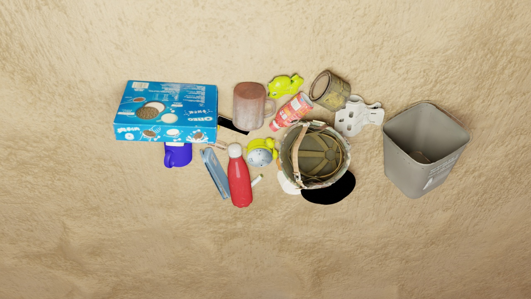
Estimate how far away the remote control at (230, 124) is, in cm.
111.3
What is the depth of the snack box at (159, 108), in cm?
95.9
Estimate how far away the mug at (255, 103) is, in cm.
104.0
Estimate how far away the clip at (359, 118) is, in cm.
112.1
